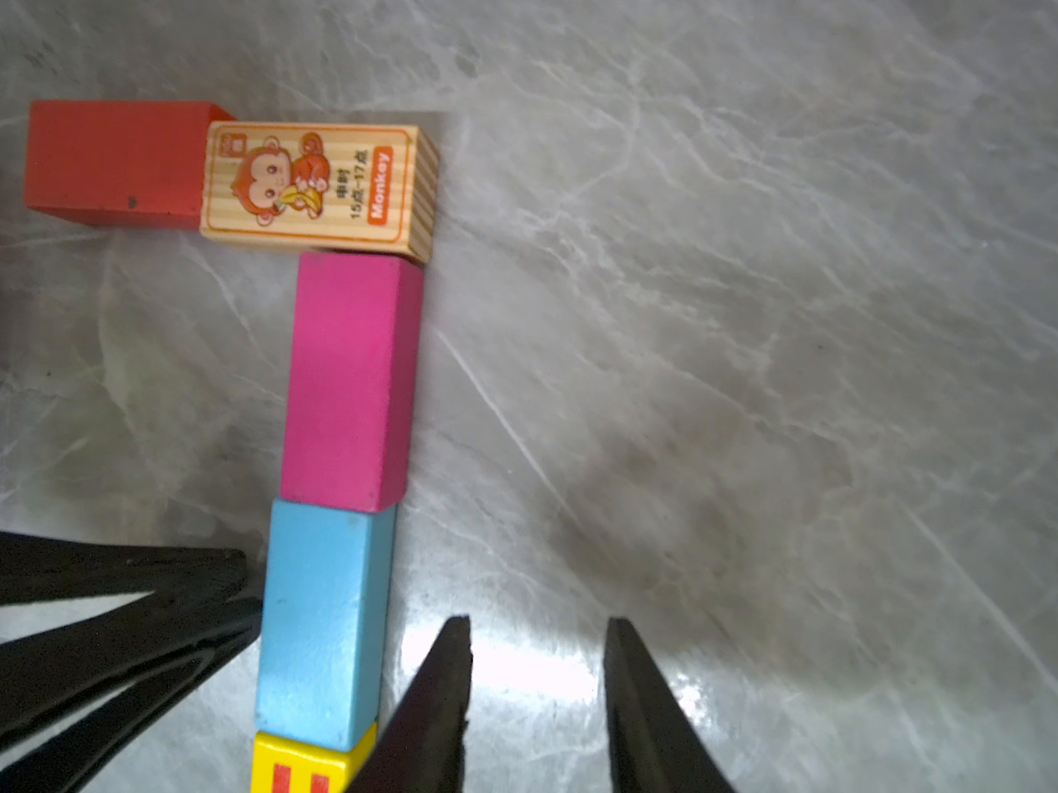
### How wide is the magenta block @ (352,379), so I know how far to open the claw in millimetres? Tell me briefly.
About 32 mm across.

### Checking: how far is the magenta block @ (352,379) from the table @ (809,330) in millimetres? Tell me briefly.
115 mm

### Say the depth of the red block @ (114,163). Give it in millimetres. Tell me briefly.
129 mm or so.

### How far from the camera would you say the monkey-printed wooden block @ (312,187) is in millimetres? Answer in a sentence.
The camera is 119 mm from the monkey-printed wooden block @ (312,187).

